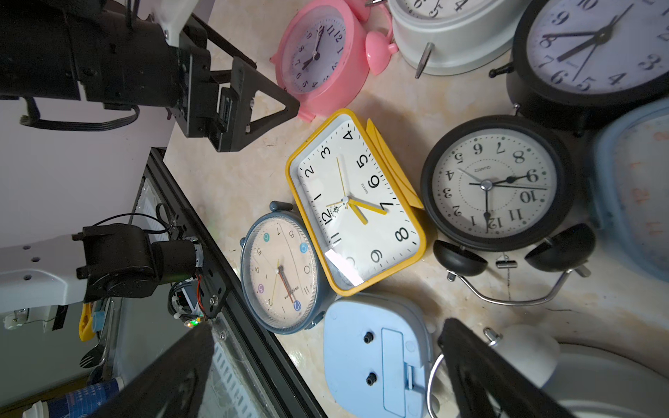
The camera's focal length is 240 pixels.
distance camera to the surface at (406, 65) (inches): 9.2
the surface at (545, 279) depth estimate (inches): 6.9
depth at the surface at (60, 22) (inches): 5.4
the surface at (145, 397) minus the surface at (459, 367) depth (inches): -1.0
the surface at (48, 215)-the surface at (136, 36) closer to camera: surface at (136, 36)
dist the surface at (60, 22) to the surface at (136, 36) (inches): 1.5
